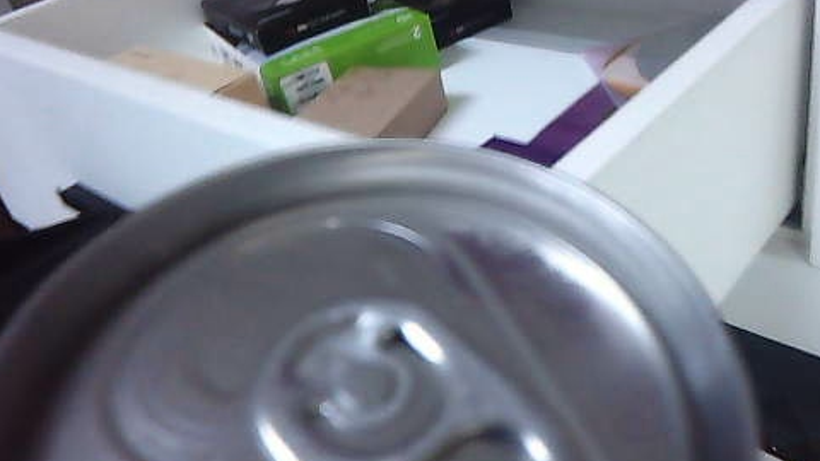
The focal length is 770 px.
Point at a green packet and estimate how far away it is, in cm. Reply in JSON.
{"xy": [395, 36], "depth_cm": 59.9}
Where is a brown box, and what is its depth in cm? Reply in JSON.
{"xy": [380, 101], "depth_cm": 55.1}
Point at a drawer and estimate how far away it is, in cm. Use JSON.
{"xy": [702, 152], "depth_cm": 35.8}
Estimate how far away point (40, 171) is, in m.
0.50
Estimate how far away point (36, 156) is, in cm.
49.1
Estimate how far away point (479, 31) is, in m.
0.69
